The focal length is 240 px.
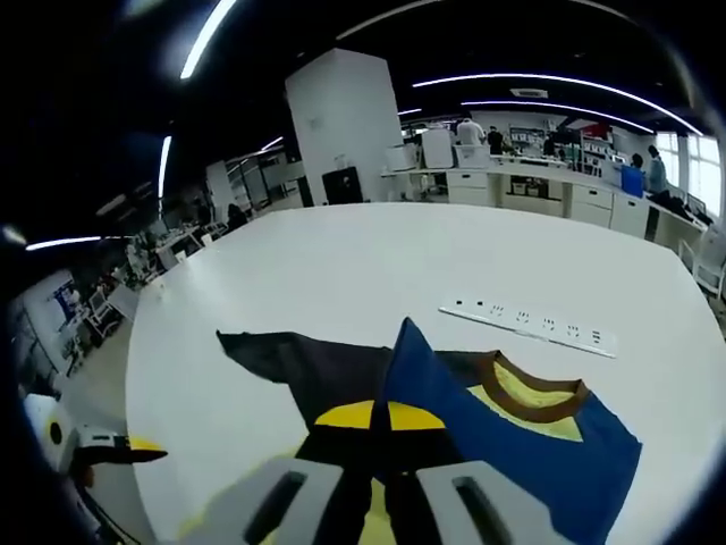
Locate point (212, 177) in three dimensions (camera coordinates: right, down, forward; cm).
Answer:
(-394.9, -277.1, 434.6)

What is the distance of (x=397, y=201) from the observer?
2.642 metres

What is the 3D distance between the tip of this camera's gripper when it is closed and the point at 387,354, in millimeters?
178

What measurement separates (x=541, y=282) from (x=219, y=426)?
0.568 meters

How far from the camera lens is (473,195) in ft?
6.153

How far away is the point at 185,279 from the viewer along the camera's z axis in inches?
31.73

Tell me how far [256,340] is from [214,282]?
49.0cm

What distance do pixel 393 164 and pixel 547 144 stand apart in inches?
172.23

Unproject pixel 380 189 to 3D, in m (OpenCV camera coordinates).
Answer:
(0.065, -1.226, 2.679)

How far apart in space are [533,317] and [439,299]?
0.520 feet

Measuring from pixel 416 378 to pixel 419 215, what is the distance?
76.2 centimetres

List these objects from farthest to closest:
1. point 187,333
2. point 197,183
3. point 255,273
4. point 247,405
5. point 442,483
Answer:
1. point 197,183
2. point 255,273
3. point 187,333
4. point 247,405
5. point 442,483

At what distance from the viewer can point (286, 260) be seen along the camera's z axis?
68.1 cm

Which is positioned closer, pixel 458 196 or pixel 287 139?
pixel 458 196

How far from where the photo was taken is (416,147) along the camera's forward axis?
2117 millimetres

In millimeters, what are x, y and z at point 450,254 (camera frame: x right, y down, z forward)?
(169, -82, 511)

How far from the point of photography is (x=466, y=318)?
13.18 inches

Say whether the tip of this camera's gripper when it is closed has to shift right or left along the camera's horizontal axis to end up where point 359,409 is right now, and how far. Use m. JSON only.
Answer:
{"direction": "left", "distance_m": 0.018}

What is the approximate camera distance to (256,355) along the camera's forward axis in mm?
330

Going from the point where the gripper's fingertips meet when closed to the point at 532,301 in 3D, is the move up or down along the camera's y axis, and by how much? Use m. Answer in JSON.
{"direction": "up", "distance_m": 0.039}

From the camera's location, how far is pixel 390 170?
91.30 inches

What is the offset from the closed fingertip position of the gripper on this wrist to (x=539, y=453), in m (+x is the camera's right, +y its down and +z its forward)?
(0.130, 0.084, 0.006)

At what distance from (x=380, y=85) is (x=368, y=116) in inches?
24.29

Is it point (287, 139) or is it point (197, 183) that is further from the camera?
point (197, 183)

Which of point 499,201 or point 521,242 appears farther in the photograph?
point 499,201

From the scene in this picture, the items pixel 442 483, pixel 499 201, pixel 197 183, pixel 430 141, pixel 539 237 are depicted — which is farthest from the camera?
pixel 197 183

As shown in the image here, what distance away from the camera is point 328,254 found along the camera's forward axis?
64.2 centimetres
